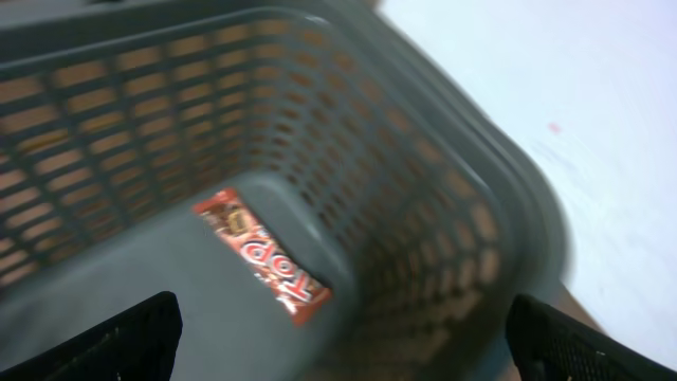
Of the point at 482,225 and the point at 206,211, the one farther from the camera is the point at 206,211.
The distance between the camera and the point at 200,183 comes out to 15.4 in.
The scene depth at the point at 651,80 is 14.6 in.
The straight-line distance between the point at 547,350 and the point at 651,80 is 17.4 in.
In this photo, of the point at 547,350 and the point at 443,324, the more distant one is the point at 443,324.
